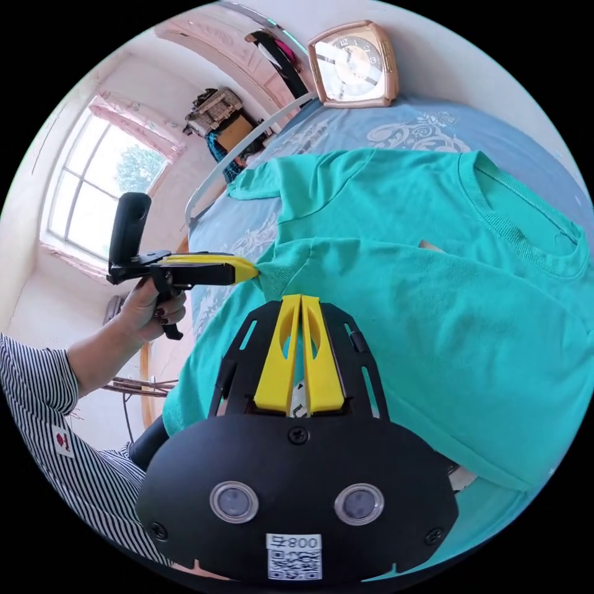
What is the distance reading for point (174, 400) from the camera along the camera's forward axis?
1.391 feet

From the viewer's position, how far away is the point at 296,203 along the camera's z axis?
426mm

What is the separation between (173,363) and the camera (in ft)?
8.14

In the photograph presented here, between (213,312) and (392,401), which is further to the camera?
(213,312)

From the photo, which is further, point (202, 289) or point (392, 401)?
point (202, 289)

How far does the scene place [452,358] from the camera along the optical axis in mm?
181

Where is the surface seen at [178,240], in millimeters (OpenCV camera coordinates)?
(-3068, -1572, 3567)

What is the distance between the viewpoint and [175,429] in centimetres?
35.7

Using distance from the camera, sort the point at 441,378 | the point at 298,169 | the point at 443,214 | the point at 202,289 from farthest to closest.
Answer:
1. the point at 202,289
2. the point at 298,169
3. the point at 443,214
4. the point at 441,378

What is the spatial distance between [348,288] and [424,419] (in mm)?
248

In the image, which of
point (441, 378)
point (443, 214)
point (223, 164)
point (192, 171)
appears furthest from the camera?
point (192, 171)

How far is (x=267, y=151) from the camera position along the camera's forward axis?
0.80 meters

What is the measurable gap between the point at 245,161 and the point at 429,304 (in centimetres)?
329.5

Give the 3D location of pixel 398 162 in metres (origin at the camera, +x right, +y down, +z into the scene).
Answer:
(0.243, -0.350, 0.307)

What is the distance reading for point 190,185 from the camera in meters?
2.86

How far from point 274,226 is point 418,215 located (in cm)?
39.2

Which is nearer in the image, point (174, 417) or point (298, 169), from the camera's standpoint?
point (174, 417)

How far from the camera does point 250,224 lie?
0.58 meters

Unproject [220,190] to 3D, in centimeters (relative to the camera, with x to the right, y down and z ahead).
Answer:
(-186.4, -260.3, 330.1)

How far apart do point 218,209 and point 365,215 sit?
0.90 metres

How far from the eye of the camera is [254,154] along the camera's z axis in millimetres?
2047

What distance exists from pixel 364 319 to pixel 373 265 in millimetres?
100

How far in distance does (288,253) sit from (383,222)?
0.677 ft
